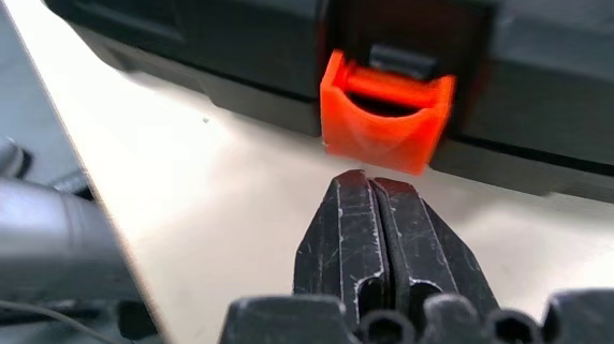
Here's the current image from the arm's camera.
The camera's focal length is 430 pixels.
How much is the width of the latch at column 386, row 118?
2.5 centimetres
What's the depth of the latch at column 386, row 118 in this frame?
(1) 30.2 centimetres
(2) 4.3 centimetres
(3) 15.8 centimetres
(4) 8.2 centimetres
4
